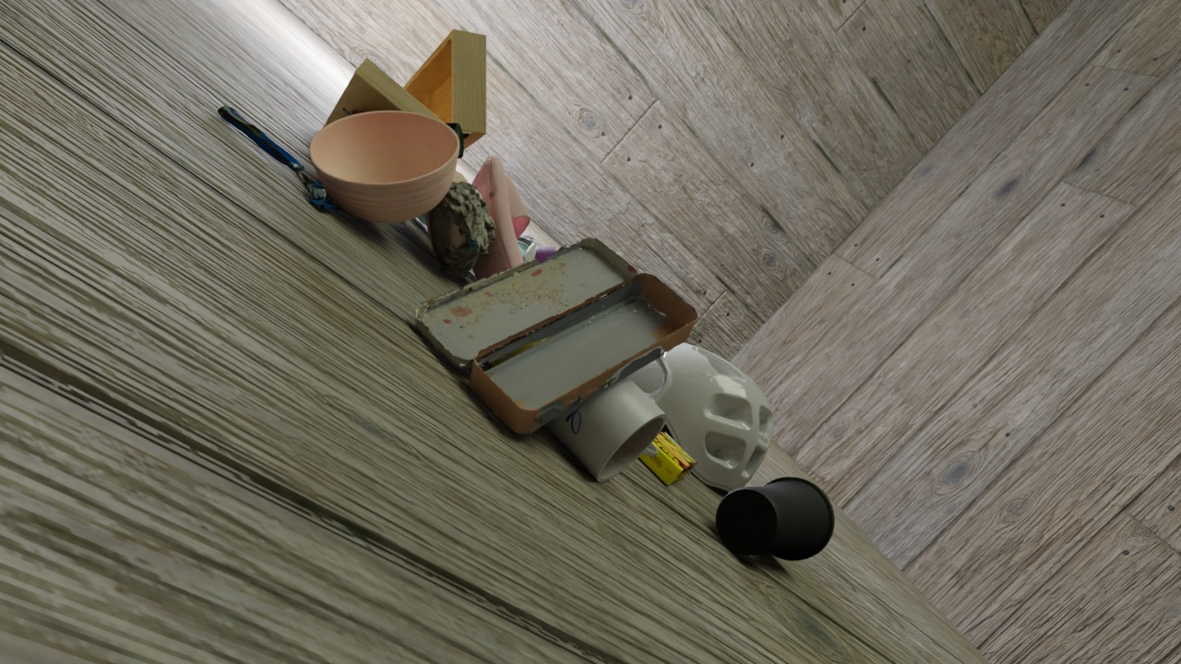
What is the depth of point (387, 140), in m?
0.93
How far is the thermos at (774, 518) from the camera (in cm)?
101.2
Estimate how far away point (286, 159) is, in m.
0.79
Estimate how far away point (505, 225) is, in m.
1.02
